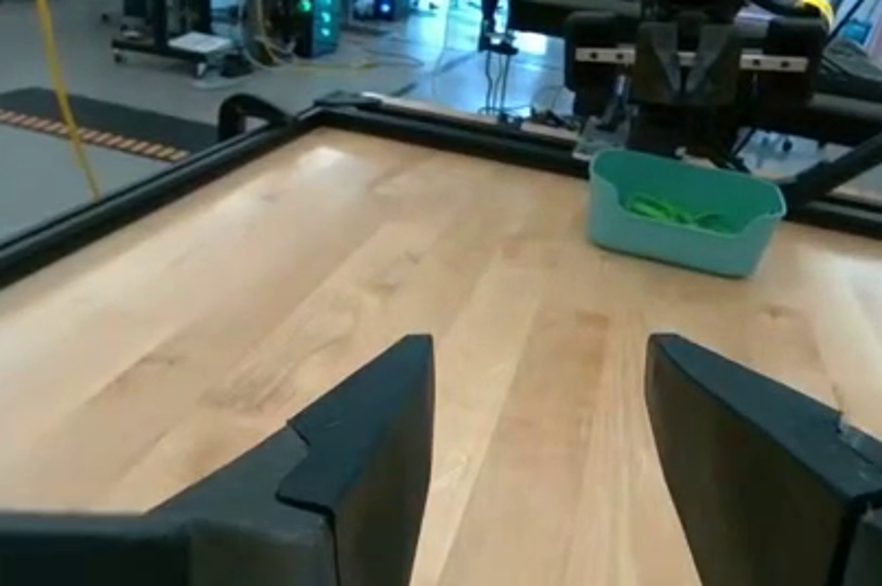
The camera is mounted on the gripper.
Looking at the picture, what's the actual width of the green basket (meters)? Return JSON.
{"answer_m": 0.139}

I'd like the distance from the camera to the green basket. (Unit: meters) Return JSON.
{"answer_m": 0.551}

